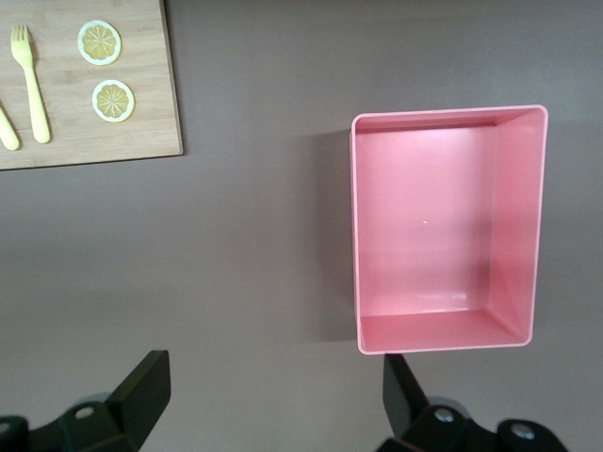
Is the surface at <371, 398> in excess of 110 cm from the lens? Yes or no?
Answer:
no
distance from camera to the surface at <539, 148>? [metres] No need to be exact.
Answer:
Approximately 0.46 m.
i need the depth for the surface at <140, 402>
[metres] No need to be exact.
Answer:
Somewhere near 0.12 m.
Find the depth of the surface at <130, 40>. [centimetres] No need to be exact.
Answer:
51 cm from the camera.
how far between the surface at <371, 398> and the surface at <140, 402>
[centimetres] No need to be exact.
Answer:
It comes to 58 cm.
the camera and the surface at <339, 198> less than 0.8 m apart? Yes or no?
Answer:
yes
